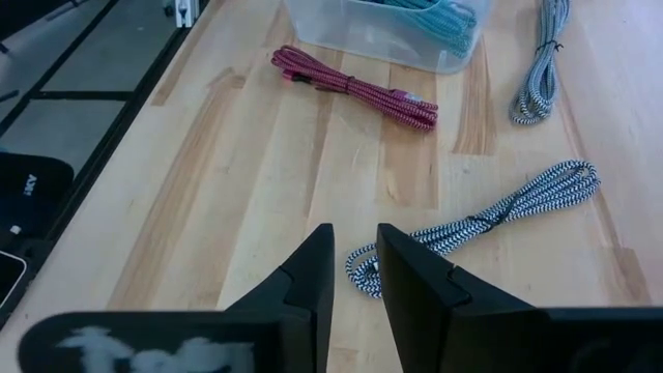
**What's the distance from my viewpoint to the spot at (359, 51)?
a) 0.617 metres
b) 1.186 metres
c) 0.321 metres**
c) 0.321 metres

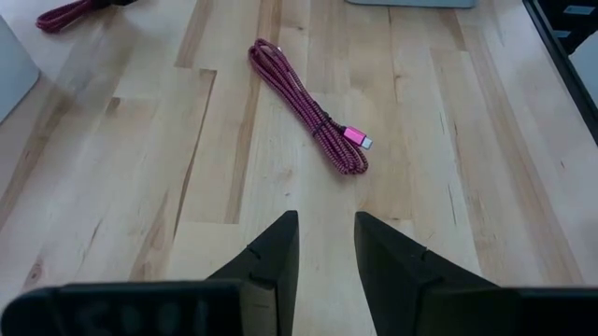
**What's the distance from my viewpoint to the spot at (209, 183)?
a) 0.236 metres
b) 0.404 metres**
a) 0.236 metres

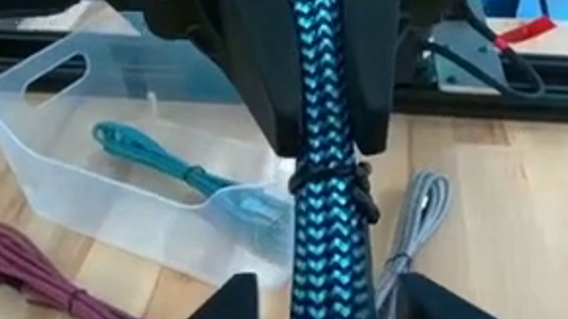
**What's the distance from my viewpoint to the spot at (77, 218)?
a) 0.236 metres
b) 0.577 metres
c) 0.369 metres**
c) 0.369 metres

